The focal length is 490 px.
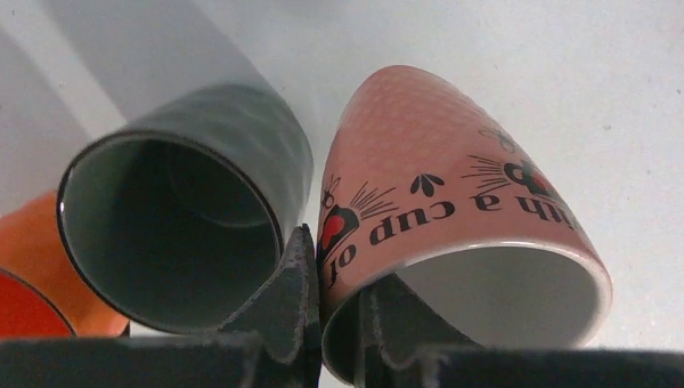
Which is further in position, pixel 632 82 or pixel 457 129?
pixel 632 82

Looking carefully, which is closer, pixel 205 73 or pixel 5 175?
pixel 205 73

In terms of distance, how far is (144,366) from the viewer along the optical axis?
0.109ft

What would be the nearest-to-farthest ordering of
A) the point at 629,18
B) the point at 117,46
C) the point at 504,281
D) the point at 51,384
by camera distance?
the point at 51,384 → the point at 504,281 → the point at 629,18 → the point at 117,46

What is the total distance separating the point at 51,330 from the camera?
25.8cm

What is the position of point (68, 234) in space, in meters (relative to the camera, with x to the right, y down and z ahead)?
(-0.106, 0.016, 0.190)

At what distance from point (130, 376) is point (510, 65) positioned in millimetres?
229

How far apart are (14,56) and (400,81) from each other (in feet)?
0.726

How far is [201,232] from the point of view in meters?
0.265

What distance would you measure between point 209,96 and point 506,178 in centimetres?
16.3

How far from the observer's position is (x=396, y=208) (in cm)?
10.8

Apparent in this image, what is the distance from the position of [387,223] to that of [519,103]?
0.159m

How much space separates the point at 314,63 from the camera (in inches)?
9.41

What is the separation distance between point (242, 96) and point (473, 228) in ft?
0.533

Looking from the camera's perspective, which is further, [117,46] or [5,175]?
[5,175]

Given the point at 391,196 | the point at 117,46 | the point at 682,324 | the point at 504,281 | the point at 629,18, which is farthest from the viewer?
the point at 682,324

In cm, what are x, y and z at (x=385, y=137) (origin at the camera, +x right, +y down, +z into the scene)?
(1.1, -1.5, 12.7)

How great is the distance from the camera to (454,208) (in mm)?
103

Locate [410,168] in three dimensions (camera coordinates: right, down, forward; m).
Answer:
(0.016, -0.006, 0.115)

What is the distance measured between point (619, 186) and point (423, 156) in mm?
180

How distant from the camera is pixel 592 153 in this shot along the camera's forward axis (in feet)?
0.797

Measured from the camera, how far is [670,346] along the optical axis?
0.288m

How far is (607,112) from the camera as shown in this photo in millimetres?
233
